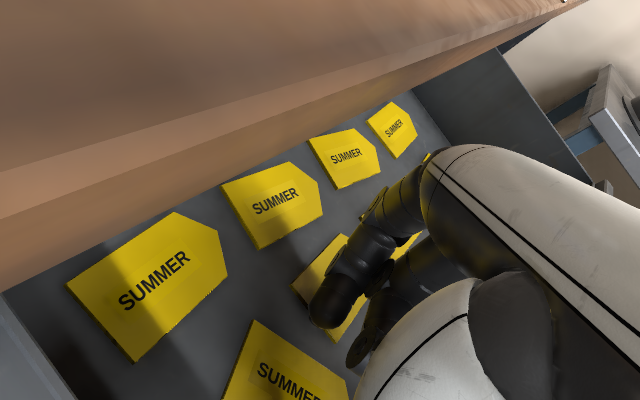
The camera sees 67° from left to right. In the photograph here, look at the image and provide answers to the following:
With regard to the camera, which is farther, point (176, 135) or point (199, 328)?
point (199, 328)

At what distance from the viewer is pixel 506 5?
0.811 feet

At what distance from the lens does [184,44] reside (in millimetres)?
67

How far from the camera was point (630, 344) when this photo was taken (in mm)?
75

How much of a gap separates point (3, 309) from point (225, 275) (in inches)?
5.59

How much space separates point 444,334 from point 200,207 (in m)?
0.17

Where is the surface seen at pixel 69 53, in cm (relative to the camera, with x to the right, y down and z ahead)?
(-2.8, -1.6, 5.3)

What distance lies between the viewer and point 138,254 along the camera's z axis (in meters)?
0.20

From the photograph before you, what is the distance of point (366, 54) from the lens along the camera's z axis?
0.10 meters

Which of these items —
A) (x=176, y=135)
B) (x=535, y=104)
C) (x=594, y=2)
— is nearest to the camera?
(x=176, y=135)

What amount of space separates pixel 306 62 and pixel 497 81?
406mm

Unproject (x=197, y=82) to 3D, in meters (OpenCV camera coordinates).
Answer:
(-0.017, -0.016, 0.065)

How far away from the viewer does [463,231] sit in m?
0.13

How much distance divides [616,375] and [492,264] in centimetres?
3.9

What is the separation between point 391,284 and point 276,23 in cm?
15.5

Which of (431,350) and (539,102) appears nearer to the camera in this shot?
(431,350)

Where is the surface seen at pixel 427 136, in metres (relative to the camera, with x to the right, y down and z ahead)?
(0.104, -0.061, 0.463)

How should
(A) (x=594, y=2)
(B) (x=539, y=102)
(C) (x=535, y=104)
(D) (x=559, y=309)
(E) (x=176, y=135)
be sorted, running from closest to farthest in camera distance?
(E) (x=176, y=135)
(D) (x=559, y=309)
(C) (x=535, y=104)
(A) (x=594, y=2)
(B) (x=539, y=102)

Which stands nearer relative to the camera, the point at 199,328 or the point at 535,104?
the point at 199,328

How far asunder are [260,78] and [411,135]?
372mm

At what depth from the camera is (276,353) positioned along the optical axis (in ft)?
0.74

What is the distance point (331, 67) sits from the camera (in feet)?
0.30

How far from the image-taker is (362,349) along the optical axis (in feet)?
0.64
